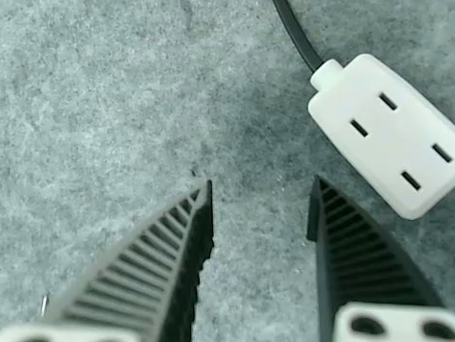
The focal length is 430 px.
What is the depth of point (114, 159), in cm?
17.4
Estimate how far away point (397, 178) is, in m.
0.13
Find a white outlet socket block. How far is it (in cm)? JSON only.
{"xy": [414, 156], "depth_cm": 12.8}
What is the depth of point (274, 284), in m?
0.16
